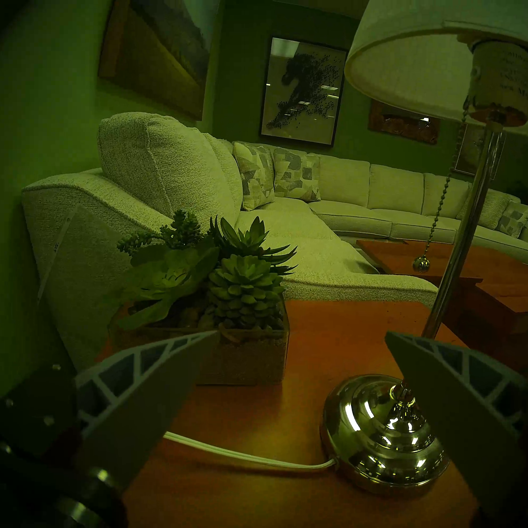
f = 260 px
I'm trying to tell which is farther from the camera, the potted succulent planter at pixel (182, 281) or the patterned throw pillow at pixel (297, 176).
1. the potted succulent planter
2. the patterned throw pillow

2

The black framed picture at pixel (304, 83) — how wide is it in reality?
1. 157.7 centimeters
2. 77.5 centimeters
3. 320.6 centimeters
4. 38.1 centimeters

2

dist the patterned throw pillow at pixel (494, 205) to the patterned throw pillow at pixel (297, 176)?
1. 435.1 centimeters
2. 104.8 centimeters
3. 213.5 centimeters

3

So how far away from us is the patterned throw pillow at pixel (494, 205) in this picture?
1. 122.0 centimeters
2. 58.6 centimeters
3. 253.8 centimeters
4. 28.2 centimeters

3

